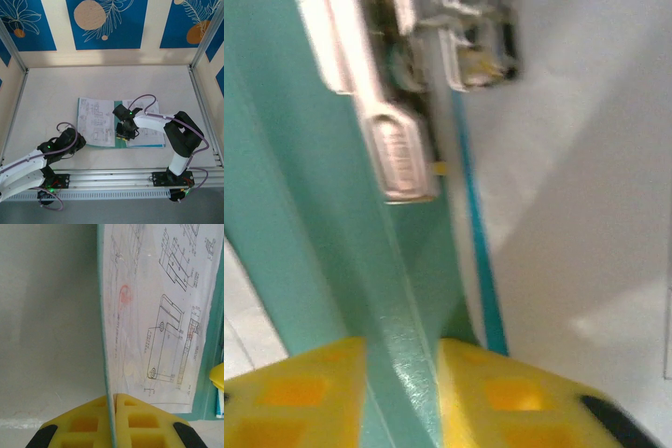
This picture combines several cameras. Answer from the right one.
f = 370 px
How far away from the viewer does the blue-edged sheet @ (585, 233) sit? approx. 6.8 cm
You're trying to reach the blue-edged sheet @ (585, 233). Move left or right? right
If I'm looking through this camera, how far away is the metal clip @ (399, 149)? approx. 6.5 cm
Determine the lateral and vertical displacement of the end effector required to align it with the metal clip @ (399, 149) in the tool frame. left by 0.1 cm and up by 5.5 cm
